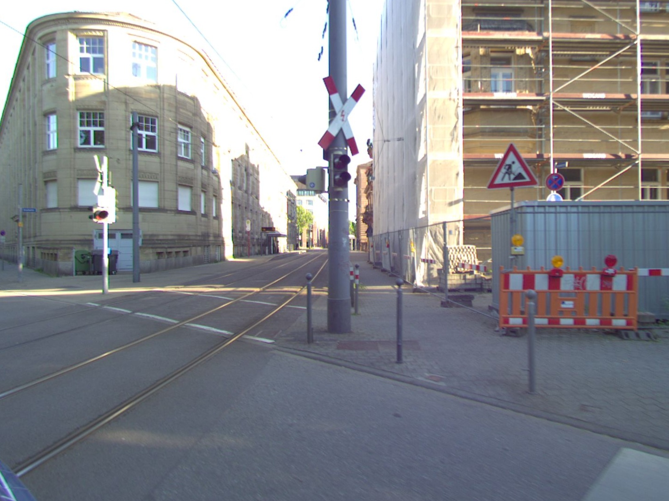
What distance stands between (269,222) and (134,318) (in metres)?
61.4

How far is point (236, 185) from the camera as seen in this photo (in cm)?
4833

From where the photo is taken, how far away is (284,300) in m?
13.2

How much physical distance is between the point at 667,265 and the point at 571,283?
7.58 feet

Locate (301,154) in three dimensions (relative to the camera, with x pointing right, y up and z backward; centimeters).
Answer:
(-140, 406, -2023)

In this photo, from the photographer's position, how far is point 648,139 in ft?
54.7

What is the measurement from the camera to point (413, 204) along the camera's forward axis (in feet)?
57.6

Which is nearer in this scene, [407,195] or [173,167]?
[407,195]

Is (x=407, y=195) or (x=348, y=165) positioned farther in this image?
(x=407, y=195)

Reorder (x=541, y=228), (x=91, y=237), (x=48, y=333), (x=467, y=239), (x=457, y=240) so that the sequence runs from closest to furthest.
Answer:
(x=541, y=228)
(x=48, y=333)
(x=457, y=240)
(x=467, y=239)
(x=91, y=237)

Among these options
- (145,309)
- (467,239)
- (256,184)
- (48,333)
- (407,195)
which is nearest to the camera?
(48,333)

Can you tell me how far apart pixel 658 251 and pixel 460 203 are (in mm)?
7505

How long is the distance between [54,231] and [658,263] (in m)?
32.5

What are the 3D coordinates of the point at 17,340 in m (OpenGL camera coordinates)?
(-5.17, -1.42, -7.97)

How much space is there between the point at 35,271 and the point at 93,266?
752cm

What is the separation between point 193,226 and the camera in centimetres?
3427

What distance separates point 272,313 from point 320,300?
8.79 ft

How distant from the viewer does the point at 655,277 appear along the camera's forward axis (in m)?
7.07

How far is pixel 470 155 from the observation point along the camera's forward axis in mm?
16691

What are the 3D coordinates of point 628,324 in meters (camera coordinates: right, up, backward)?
(4.62, -1.13, -7.05)

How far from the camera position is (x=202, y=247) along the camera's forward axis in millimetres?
35991

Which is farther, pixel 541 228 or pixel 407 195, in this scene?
pixel 407 195

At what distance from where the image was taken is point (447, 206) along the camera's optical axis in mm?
18583
